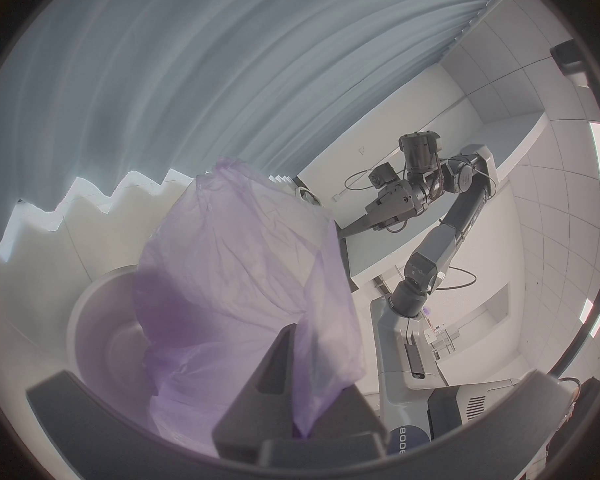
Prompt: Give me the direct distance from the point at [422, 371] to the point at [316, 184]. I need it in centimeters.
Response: 220.1 cm

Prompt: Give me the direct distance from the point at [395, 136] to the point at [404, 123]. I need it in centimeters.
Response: 23.5 cm

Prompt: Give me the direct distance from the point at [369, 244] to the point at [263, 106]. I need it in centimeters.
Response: 141.9 cm

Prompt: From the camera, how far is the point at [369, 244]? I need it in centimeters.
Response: 158.5 cm

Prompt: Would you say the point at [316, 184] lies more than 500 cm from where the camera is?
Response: no

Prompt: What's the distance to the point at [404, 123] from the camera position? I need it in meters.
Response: 1.669 m

